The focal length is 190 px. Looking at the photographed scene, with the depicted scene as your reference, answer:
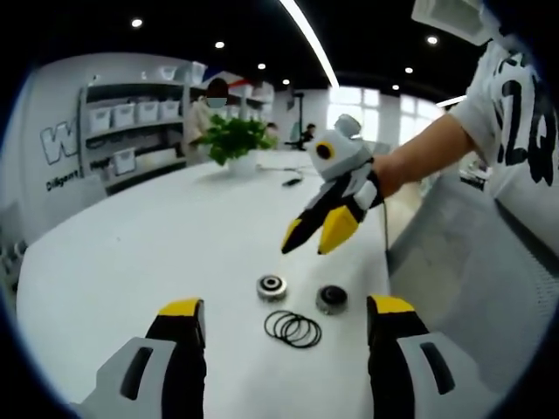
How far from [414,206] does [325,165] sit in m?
3.046

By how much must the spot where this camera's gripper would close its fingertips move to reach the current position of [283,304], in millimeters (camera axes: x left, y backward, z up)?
(4, -112, -60)

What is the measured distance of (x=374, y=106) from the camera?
4055 mm

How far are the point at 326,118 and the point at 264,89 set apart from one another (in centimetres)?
189.8

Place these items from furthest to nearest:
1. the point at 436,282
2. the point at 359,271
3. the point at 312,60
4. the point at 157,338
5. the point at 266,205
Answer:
the point at 312,60
the point at 266,205
the point at 359,271
the point at 436,282
the point at 157,338

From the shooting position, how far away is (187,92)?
1.829 metres

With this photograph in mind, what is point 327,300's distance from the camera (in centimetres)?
21.0

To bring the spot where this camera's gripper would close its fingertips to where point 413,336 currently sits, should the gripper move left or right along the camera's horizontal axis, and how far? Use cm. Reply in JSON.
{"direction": "right", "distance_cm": 5.5}

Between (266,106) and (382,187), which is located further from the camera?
(266,106)

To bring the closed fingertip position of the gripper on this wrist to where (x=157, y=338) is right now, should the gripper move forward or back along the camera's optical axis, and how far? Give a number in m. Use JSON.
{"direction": "back", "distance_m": 0.062}

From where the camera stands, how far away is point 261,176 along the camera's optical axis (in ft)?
2.798

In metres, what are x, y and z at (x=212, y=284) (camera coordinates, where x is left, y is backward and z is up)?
(0.107, -0.254, -0.105)

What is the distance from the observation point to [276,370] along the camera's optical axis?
0.141m

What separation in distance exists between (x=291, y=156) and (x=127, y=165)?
1.916 m

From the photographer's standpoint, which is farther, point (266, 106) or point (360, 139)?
point (266, 106)

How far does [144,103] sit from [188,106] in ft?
2.190

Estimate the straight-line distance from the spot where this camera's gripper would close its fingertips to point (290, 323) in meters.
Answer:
0.110

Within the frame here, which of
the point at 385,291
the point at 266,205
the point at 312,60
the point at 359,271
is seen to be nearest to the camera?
the point at 385,291

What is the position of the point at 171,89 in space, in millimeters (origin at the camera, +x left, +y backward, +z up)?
(1498, -1730, 1678)

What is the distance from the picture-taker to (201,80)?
2073mm

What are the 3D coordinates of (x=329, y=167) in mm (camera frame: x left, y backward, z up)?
(-64, -247, 66)

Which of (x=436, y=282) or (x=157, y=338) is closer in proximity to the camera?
(x=157, y=338)

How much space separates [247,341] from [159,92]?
2872mm

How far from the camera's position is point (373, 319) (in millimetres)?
82

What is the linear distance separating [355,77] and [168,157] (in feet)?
15.349

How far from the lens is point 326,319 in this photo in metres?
0.201

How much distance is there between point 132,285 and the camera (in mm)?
222
